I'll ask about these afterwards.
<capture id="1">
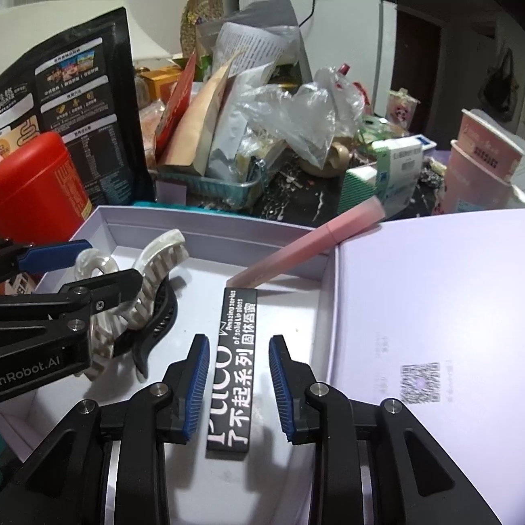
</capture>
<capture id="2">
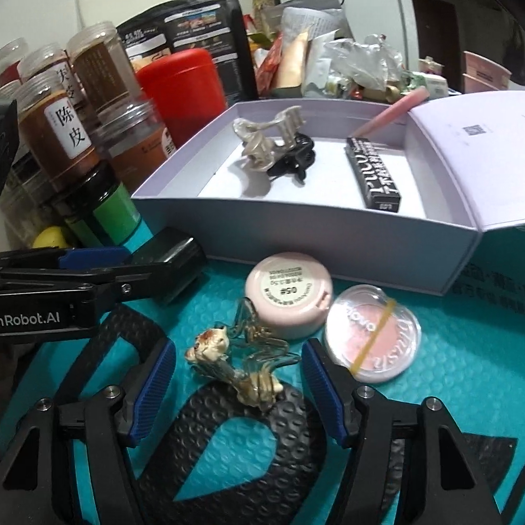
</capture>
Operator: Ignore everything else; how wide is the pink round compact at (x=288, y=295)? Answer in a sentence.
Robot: In reality, the pink round compact at (x=288, y=295) is 4.5 cm wide.
